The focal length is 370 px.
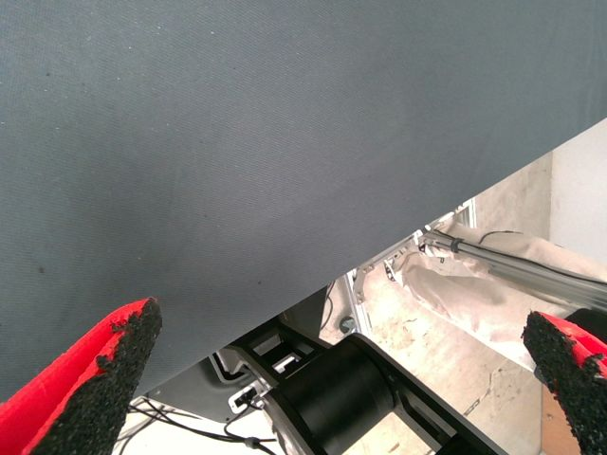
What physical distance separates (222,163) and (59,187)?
70mm

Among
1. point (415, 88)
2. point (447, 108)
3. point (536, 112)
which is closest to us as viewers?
point (415, 88)

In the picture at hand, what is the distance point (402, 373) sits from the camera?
1.581 feet

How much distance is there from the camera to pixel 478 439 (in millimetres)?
397

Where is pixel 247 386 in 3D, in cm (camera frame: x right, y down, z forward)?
(-15.5, 38.3, 90.8)

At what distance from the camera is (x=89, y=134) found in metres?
0.151

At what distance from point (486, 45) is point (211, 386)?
2.790 ft

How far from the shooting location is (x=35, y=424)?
0.202 feet

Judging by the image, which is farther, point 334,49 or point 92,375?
point 334,49

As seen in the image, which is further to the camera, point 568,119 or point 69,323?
point 568,119

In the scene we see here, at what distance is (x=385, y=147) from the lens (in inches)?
9.43

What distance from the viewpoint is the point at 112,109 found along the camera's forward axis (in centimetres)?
15.3

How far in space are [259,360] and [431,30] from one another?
0.571 metres

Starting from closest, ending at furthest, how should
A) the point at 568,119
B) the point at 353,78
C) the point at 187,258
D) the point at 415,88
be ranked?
the point at 187,258 → the point at 353,78 → the point at 415,88 → the point at 568,119

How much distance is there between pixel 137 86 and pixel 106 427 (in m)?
0.135

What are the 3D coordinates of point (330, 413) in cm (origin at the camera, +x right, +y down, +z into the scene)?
(2.6, 23.1, 46.5)

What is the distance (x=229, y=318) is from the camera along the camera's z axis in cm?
20.7

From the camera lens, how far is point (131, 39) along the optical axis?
15.0 centimetres

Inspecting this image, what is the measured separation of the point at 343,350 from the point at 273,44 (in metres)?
0.441

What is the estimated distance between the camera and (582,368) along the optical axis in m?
0.075

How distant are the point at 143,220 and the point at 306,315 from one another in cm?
81.2

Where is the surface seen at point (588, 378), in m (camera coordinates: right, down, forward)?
(0.056, 0.029, 0.073)

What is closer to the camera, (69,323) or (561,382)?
(561,382)
